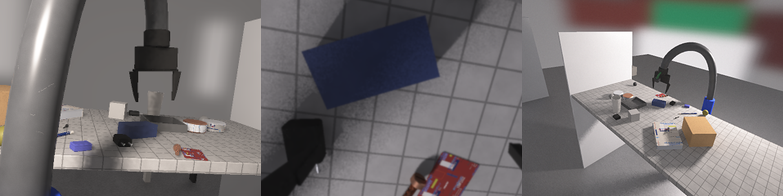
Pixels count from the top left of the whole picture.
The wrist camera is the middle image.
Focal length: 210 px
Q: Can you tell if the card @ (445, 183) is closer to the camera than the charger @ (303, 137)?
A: no
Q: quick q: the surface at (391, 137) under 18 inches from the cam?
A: yes
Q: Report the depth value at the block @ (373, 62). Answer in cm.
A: around 17 centimetres
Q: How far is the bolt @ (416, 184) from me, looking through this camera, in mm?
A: around 242 millimetres
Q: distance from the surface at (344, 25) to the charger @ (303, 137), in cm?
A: around 12 centimetres
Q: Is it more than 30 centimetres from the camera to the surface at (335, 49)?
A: no
